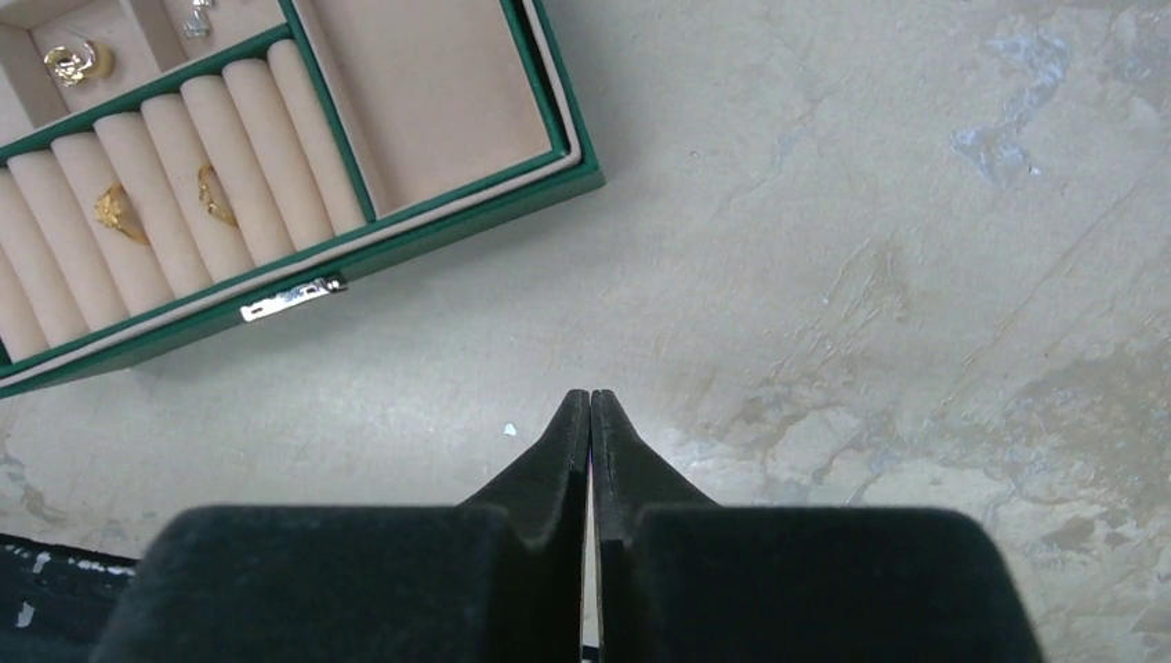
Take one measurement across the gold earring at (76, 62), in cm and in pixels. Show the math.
Actual size ≈ 2.3 cm
Opposite edges: (49, 70), (111, 54)
Size in pixels = √((111 − 49)² + (70 − 54)²) = 64 px
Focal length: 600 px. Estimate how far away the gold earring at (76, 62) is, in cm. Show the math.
Depth = focal length × actual size ÷ size in pixels = 600 × 2.3 ÷ 64 = 21.6 cm
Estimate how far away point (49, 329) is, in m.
0.206
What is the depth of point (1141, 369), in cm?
24.6
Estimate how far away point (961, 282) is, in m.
0.244
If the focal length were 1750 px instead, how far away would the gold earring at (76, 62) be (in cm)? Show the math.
Depth = focal length × actual size ÷ size in pixels = 1750 × 2.3 ÷ 64 = 62.9 cm
